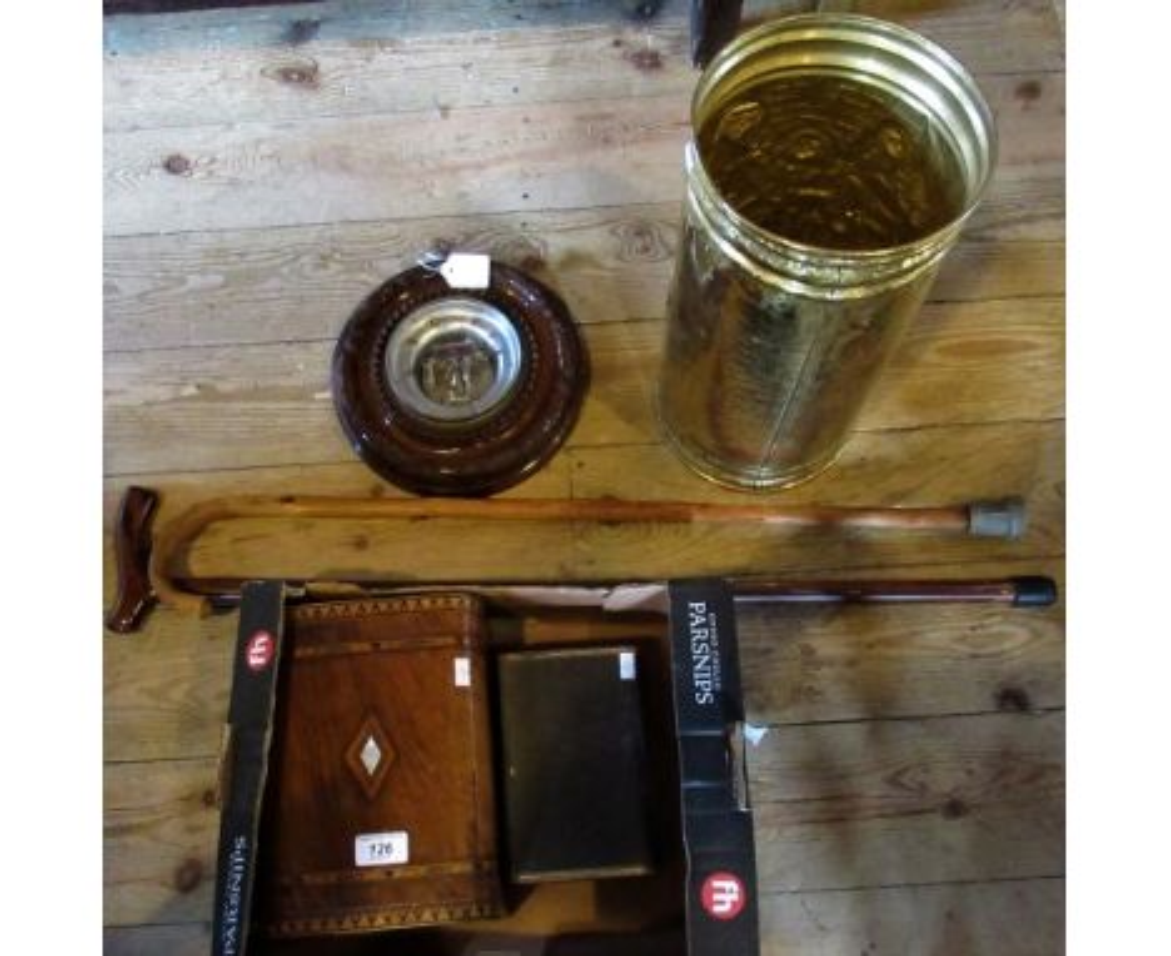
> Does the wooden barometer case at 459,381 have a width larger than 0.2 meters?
yes
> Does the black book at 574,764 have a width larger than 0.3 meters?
no
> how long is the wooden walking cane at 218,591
That's around 0.83 meters.
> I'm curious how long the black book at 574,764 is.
Around 0.20 meters, longest side.
